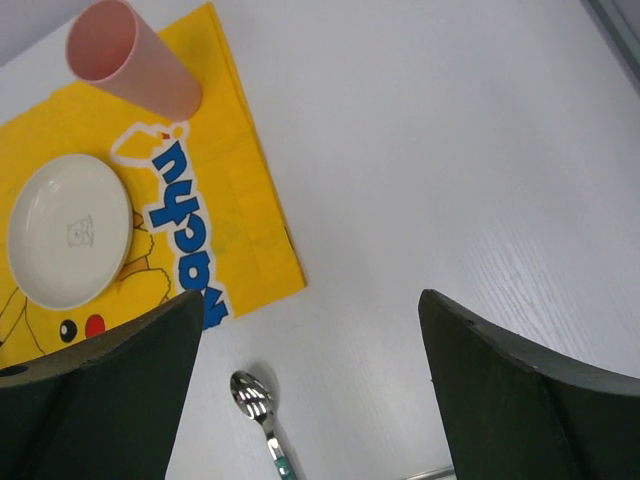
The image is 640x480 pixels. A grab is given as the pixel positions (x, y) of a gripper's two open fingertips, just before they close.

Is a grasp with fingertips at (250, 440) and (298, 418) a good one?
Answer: No

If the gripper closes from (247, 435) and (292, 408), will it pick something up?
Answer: No

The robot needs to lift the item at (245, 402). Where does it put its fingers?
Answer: [[237, 412], [276, 382]]

